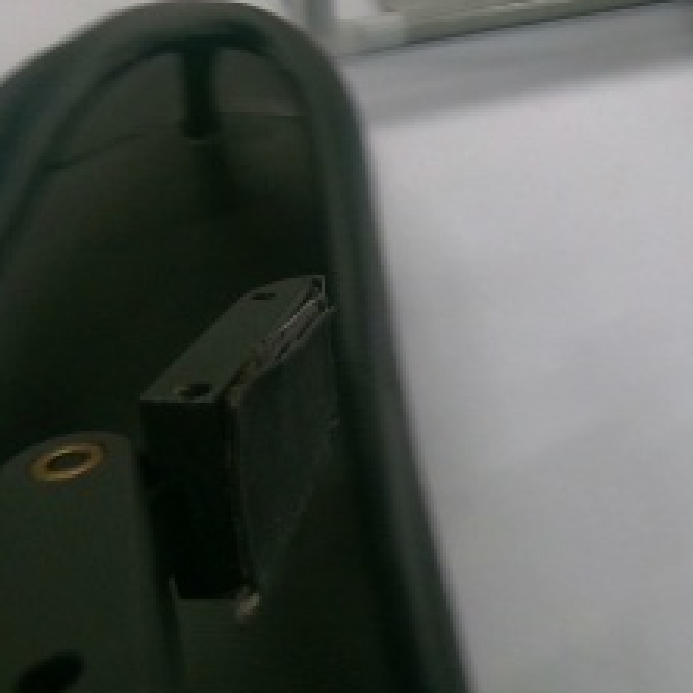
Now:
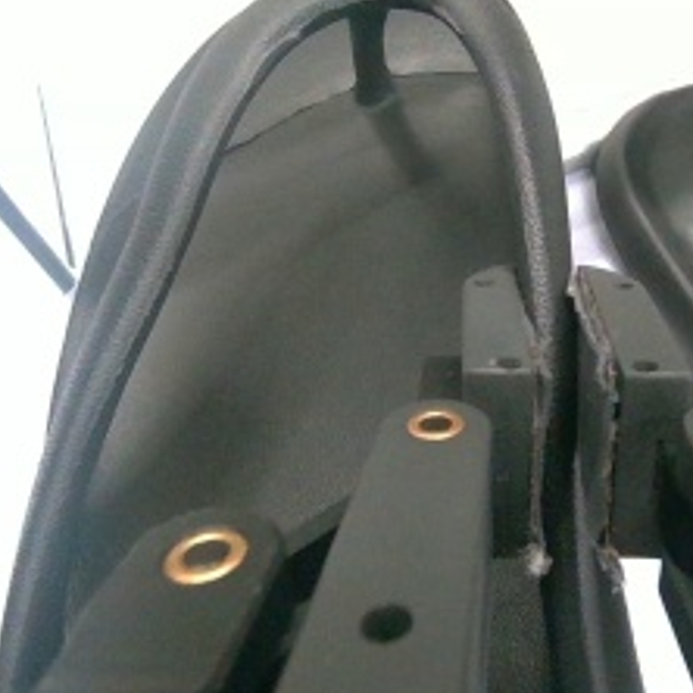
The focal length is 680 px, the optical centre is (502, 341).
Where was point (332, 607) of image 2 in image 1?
on the gripper
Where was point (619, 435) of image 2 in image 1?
moved
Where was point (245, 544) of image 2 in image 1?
on the gripper
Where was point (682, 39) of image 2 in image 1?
out of view
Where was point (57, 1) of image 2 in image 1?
out of view
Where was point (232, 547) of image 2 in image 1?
on the gripper
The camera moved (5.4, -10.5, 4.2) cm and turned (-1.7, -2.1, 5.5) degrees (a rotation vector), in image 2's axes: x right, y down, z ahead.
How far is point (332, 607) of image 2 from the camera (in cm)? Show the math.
Same point in image 1: it moves with the camera, so can't triangulate
Depth by eye ~ 5.3 cm
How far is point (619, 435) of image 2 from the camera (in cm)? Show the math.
Same point in image 1: it moved, so can't triangulate
Depth by eye ~ 8.4 cm
